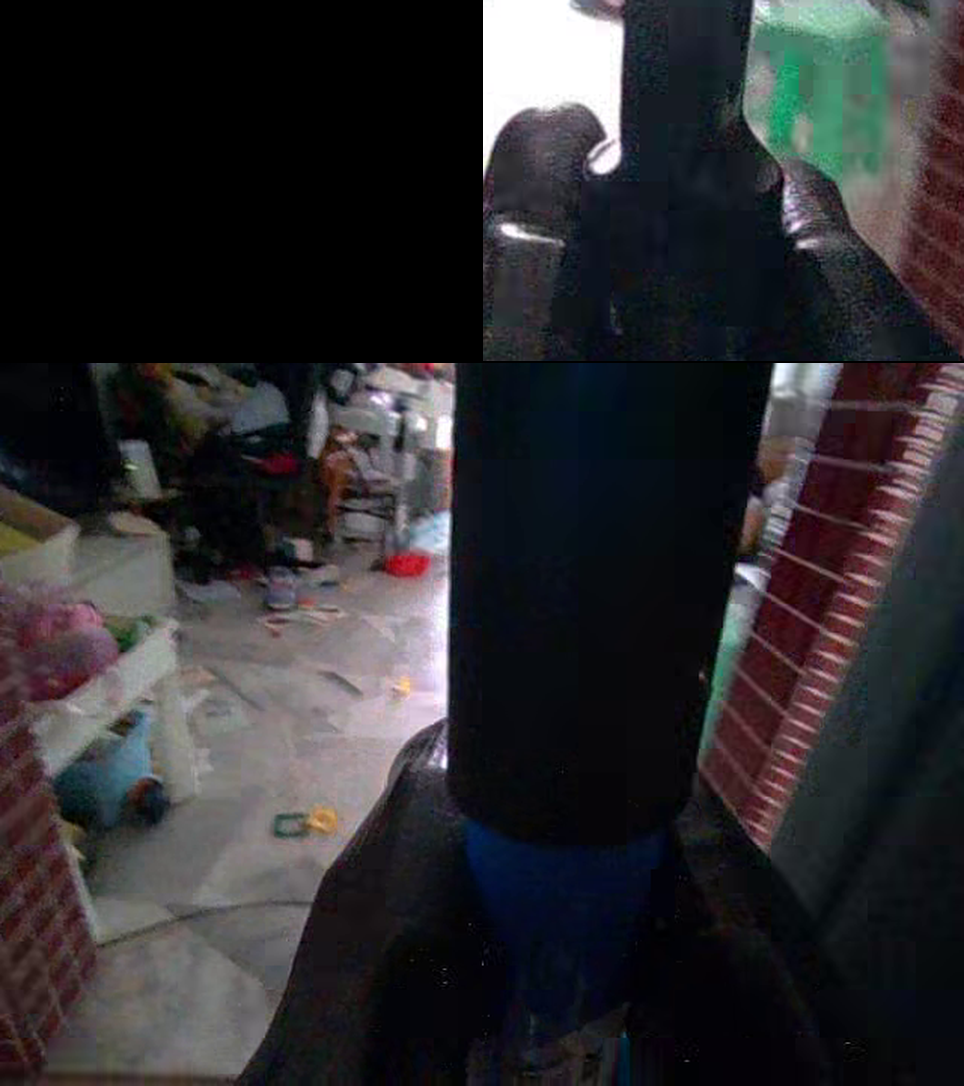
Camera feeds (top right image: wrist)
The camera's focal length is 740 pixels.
How much distance separates the camera from point 665,142 in cm?
7.5
Point 594,331 or point 955,171: which one is nearer the camera?
point 594,331
Can you measure point 955,171 to point 636,232 in cm?
94.7
